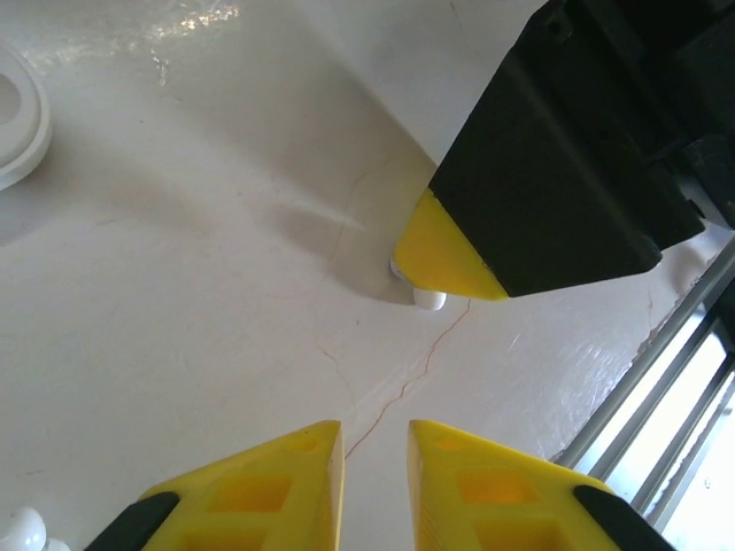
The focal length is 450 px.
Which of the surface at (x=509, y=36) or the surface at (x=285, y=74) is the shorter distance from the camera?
the surface at (x=285, y=74)
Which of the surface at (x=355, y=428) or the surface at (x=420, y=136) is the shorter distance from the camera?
the surface at (x=355, y=428)
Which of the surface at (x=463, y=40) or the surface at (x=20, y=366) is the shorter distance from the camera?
the surface at (x=20, y=366)
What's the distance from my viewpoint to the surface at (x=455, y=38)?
~20.1 cm
